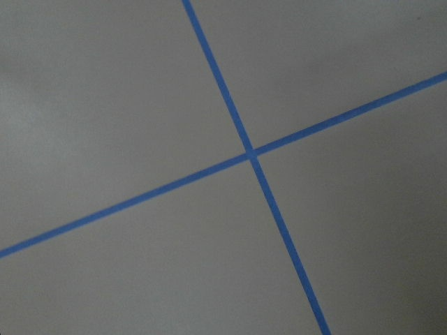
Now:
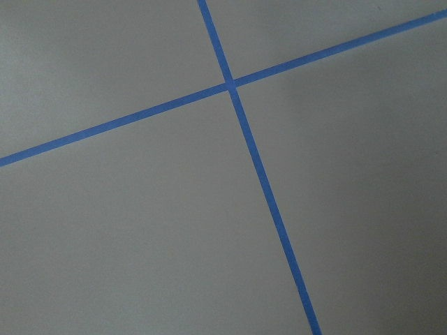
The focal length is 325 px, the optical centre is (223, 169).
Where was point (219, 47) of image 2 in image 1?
[239, 118]
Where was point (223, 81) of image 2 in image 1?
[243, 151]
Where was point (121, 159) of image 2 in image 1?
[153, 229]
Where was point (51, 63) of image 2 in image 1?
[85, 142]
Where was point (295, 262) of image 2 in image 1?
[322, 322]
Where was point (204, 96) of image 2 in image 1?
[227, 166]
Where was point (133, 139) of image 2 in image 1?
[163, 210]
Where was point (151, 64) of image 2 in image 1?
[175, 138]
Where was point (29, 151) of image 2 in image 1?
[70, 224]
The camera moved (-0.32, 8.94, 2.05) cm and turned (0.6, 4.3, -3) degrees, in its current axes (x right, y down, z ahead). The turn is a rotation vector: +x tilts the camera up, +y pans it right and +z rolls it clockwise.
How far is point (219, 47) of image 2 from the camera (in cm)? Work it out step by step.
In image 1: (239, 118)
Lens distortion: small
Without the rotation = (239, 118) rotated by (-0.6, -4.3, 3) degrees = (217, 122)
Parallax in y = 122 − 47 = 75 px
Pixels from centre = 122 − 169 = -47 px
Depth = (focal length × move down − pixels from centre × move ahead) ÷ parallax = (325 × 8.94 − (-47) × 2.05) ÷ 75 = (2905.5 − (-96.35)) ÷ 75 = 3001.85 ÷ 75 = 40.0 cm
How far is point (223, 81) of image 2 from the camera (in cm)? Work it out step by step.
In image 1: (243, 151)
Lens distortion: small
Without the rotation = (243, 151) rotated by (-0.6, -4.3, 3) degrees = (219, 155)
Parallax in y = 155 − 81 = 74 px
Pixels from centre = 155 − 169 = -14 px
Depth = (focal length × move down − pixels from centre × move ahead) ÷ parallax = (325 × 8.94 − (-14) × 2.05) ÷ 74 = (2905.5 − (-28.7)) ÷ 74 = 2934.2 ÷ 74 = 39.7 cm
